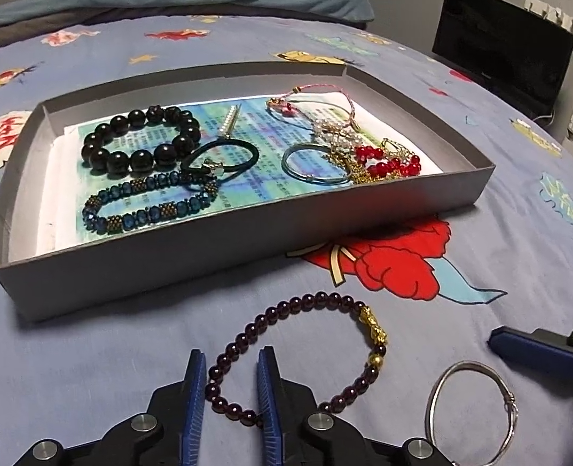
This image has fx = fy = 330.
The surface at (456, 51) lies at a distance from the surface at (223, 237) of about 70.0 inches.
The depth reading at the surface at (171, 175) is 6.9 inches.
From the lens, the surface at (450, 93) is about 19.9 inches away.
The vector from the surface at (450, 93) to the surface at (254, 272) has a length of 21.9 inches.
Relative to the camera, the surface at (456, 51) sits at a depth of 52.1 inches.
